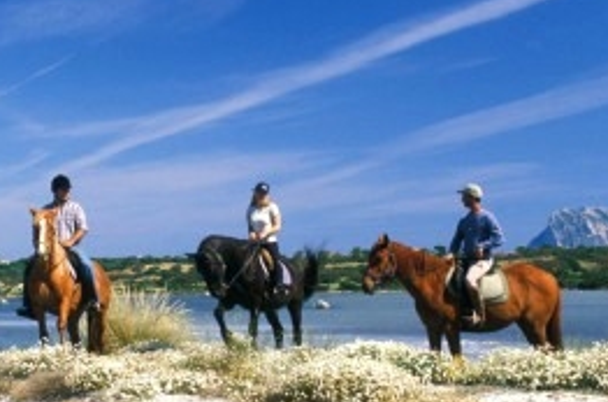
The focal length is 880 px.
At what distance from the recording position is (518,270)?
1636 centimetres

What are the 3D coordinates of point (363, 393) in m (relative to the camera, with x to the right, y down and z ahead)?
(0.71, 2.36, 10.87)

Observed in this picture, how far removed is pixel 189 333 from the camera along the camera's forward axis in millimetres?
19944

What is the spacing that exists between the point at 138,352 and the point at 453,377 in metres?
7.41

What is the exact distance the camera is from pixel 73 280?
54.2 ft

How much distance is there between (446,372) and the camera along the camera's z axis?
12939mm

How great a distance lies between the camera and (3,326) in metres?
59.5

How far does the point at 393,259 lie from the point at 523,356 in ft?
11.4

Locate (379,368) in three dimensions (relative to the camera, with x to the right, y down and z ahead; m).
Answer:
(0.99, 2.25, 11.94)

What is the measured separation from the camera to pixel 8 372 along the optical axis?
1391cm

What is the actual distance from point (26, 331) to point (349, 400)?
48.3 m

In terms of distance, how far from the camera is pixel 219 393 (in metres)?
12.1

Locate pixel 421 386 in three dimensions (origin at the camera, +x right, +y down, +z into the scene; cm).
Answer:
(148, 238, 1141)

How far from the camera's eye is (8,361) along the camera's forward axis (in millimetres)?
14309

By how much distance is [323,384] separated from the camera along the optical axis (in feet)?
36.5
